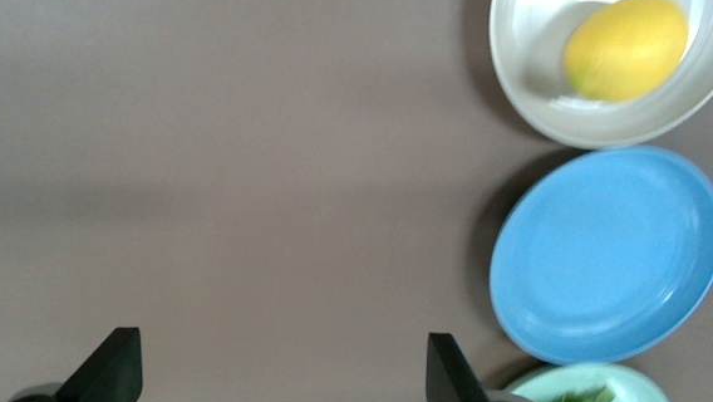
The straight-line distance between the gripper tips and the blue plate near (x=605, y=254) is 36.7 centimeters.
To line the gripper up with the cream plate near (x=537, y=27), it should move 17.5 centimeters to the right and 15.2 centimeters up.
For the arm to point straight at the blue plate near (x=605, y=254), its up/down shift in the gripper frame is 3.2 centimeters down.
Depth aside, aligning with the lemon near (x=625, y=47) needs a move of 20.8 centimeters to the right and 12.8 centimeters up.
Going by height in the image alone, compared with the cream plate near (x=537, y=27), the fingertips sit lower.
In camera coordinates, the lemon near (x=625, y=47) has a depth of 30.8 centimeters.
